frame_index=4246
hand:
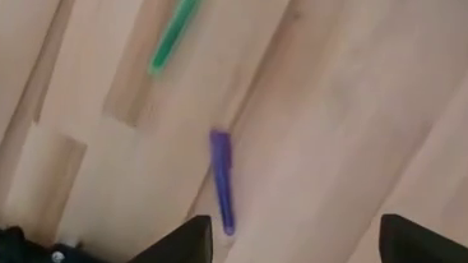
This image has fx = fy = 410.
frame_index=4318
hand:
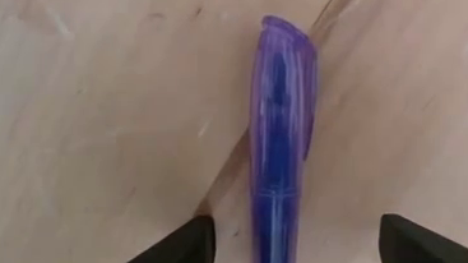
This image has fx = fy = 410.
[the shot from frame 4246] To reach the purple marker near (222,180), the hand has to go left.
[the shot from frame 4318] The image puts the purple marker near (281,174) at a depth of nine centimetres.
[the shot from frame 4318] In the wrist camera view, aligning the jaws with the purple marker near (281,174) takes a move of one centimetre left and two centimetres up.
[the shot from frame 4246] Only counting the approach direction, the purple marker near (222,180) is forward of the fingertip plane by twenty centimetres.
